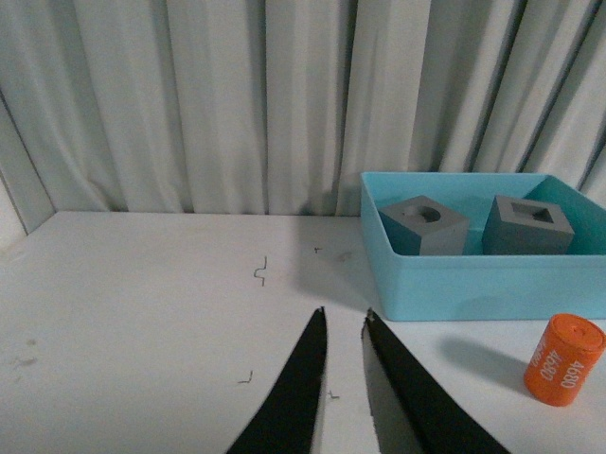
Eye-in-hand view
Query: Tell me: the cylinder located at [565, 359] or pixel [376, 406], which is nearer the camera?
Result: pixel [376, 406]
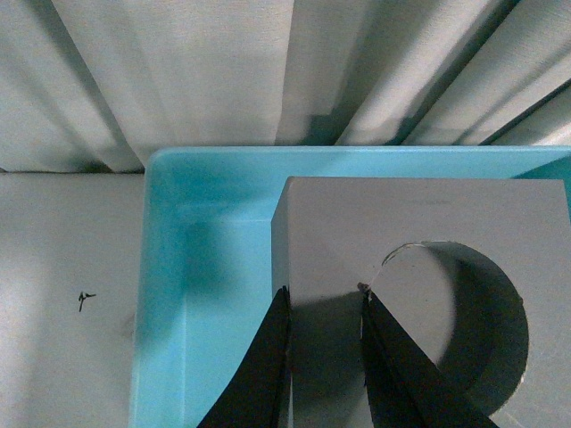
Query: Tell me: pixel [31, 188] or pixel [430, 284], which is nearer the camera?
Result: pixel [430, 284]
